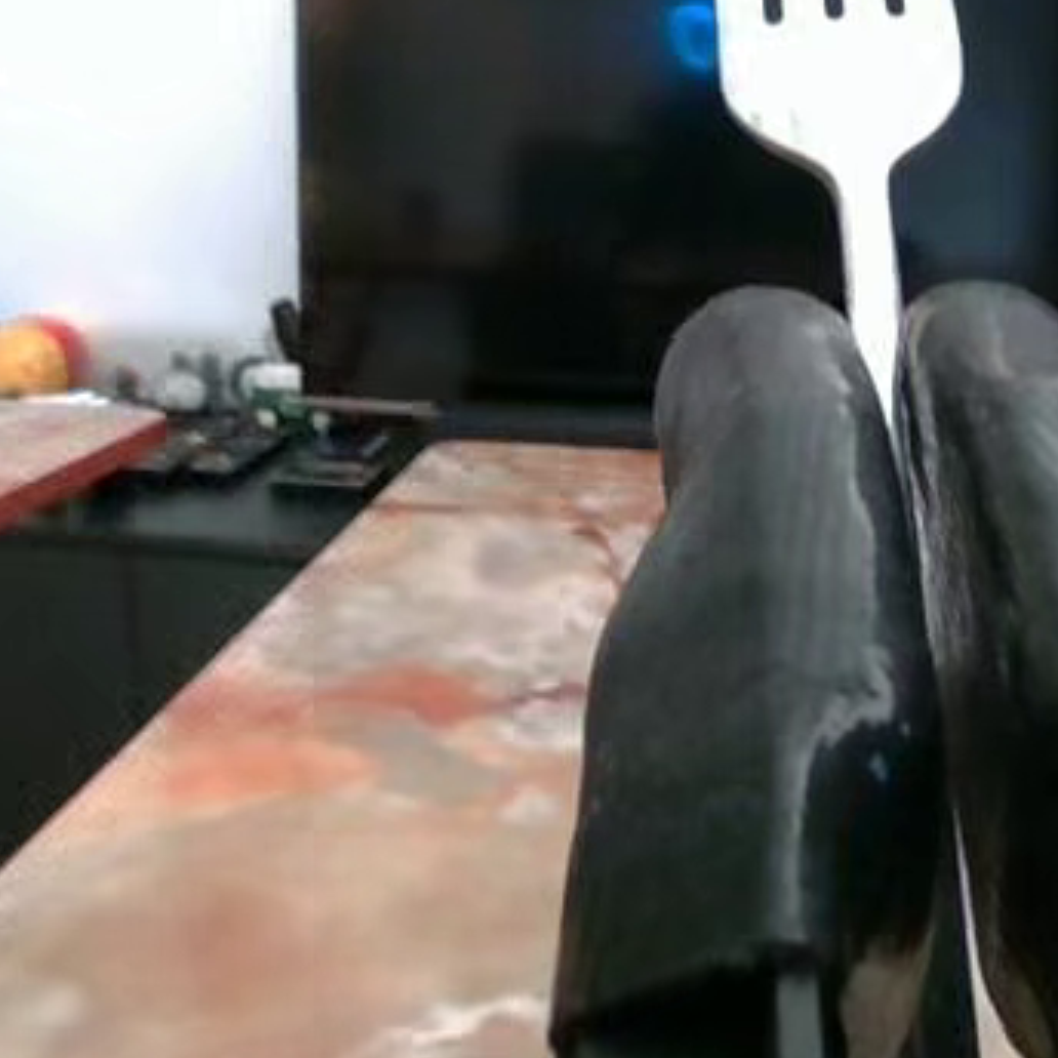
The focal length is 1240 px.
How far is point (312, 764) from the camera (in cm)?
43.8
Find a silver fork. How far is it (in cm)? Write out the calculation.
Location: (847, 93)
Edges: (719, 62), (959, 48)
Apparent size = sqrt((959 - 719)**2 + (62 - 48)**2) = 240 px
Physical size ~ 2.3 cm
Depth = focal length * physical size / apparent size = 1240 * 2.3 / 240 = 11.9 cm
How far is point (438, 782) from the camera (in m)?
0.431
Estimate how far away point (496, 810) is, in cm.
41.6
